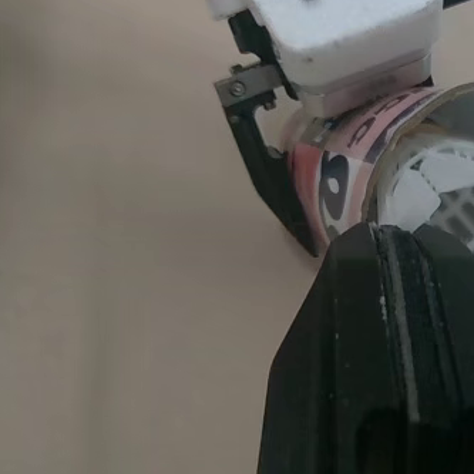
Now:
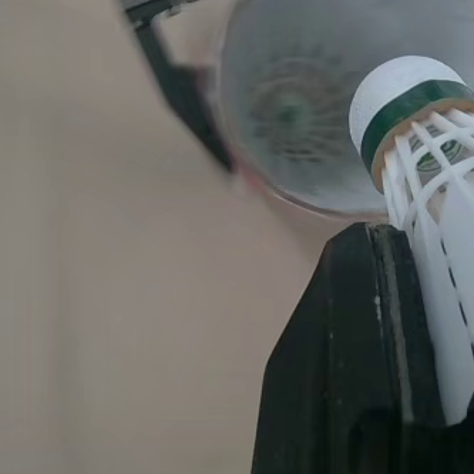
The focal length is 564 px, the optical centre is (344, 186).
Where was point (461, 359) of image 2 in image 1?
moved
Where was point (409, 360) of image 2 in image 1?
on the gripper
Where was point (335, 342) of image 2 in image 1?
on the gripper
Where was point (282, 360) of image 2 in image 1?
on the gripper
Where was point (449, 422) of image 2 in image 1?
on the gripper
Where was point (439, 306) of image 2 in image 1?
moved
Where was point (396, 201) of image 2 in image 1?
moved
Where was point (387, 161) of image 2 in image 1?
out of view
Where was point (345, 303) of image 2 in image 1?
on the gripper
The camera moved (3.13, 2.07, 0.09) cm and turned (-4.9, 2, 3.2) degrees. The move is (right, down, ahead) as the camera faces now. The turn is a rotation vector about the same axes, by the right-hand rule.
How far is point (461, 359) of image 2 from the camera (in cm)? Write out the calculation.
In image 1: it moved, so can't triangulate
Depth by eye ≈ 5.9 cm
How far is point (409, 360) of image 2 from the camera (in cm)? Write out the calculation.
In image 1: it moves with the camera, so can't triangulate
Depth by eye ≈ 5.9 cm
